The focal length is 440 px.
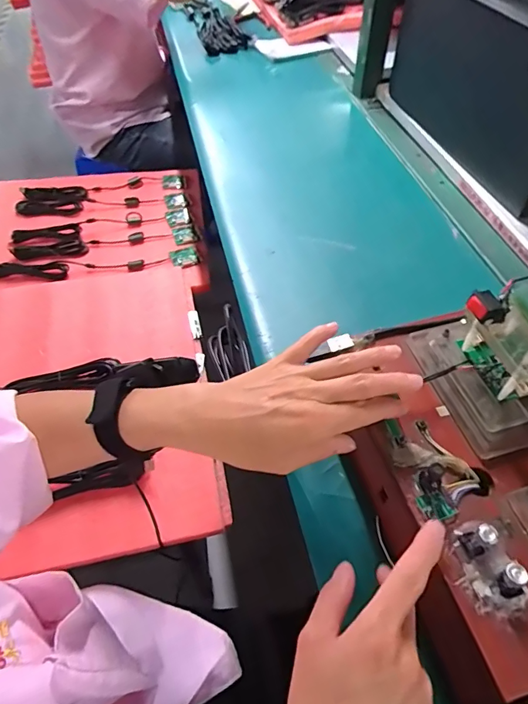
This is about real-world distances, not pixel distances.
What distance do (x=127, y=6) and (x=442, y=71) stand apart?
69.6 centimetres

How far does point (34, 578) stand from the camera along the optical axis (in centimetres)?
29.6

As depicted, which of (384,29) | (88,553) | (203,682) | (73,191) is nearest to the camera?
(203,682)

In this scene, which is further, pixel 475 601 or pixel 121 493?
pixel 121 493

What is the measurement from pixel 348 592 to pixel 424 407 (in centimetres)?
14.3

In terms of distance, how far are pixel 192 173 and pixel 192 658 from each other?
3.486 feet

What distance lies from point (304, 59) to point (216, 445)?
3.320ft

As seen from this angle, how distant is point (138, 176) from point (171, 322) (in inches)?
22.45

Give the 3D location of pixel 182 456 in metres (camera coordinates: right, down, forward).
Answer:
(-0.102, 0.131, 0.553)

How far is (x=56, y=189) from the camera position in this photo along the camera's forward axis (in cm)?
105.5

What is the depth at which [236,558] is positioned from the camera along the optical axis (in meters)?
0.69

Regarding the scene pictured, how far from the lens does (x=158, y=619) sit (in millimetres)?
485

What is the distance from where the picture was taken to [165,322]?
2.392 feet

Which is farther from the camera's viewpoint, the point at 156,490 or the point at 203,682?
the point at 156,490

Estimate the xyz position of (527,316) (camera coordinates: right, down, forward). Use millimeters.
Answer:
(182, -24, 305)

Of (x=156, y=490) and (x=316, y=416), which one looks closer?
(x=316, y=416)

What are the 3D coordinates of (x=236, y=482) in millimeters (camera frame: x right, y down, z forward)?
(-44, 208, 705)

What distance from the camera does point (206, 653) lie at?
45.4cm

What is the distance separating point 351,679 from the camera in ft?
0.72

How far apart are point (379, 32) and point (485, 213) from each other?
42.6cm

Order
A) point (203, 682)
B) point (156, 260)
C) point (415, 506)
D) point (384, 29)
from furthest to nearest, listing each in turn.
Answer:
point (156, 260) → point (384, 29) → point (203, 682) → point (415, 506)

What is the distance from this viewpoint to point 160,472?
543 mm

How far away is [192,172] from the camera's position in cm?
115.9
